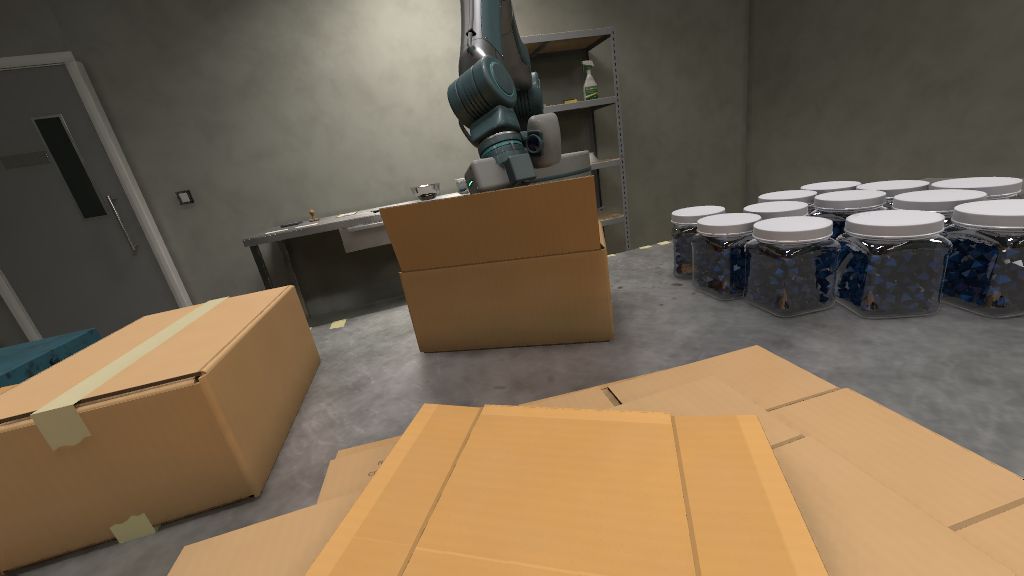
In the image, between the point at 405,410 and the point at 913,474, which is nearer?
the point at 913,474

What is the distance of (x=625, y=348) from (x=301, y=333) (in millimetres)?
396

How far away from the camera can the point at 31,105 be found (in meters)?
2.218

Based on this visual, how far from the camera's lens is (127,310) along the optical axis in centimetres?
260.5

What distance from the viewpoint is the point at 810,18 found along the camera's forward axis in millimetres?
2889

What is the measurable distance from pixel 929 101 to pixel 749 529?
11.458 feet

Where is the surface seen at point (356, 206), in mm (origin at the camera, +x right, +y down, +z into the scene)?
(-1157, -606, 2908)

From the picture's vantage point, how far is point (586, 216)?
40.8 centimetres

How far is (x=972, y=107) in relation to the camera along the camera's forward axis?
220.5cm

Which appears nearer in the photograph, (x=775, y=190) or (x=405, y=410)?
(x=405, y=410)

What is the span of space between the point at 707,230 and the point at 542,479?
409mm

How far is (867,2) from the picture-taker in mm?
2545

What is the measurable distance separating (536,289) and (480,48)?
358mm

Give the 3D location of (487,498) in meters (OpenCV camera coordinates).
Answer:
(-0.014, 0.121, 0.225)

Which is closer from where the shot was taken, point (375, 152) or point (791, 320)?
point (791, 320)

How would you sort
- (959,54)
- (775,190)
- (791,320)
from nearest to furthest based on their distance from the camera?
(791,320) < (959,54) < (775,190)

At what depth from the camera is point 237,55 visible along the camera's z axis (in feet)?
8.160

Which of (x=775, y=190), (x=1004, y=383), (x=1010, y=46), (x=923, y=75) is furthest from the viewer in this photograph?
(x=775, y=190)

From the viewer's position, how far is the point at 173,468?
28.9 centimetres

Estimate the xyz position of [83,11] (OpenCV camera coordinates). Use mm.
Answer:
(-2464, -1590, 2248)

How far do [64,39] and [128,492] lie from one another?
342.1 cm

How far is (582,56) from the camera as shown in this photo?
9.989ft

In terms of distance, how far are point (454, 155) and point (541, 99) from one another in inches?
79.70
